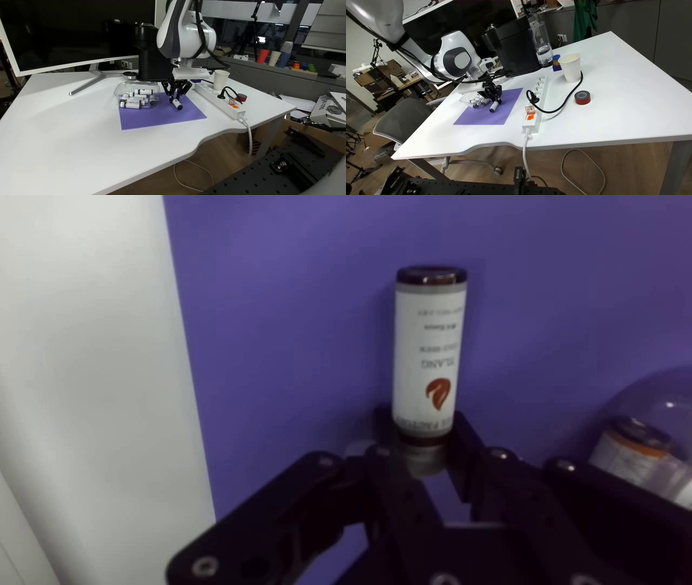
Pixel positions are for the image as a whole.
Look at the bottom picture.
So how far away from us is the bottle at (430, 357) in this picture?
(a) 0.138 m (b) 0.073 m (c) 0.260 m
(a)
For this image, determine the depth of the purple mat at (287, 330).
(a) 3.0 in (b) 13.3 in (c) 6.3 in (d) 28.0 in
(c)
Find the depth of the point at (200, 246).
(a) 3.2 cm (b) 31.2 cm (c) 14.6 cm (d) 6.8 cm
(c)
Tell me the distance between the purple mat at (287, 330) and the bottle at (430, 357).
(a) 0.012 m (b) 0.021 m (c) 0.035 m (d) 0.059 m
(d)
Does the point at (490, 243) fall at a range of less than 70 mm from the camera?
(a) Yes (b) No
(b)
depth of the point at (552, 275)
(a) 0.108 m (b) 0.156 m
(b)
